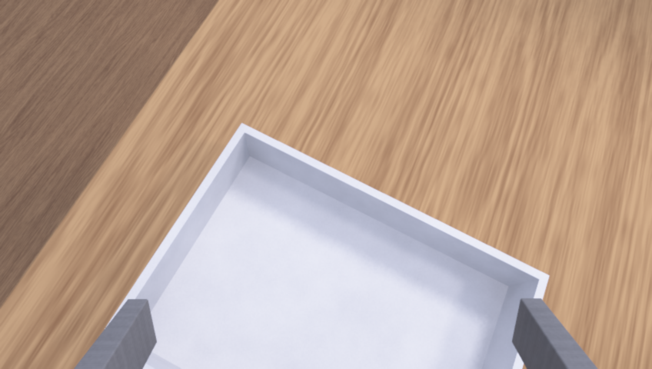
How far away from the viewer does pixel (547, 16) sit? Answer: 339 millimetres
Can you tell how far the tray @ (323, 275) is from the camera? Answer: 250 millimetres
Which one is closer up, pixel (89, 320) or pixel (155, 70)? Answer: pixel (89, 320)
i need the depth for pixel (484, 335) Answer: 245 millimetres
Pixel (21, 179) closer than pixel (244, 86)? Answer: no
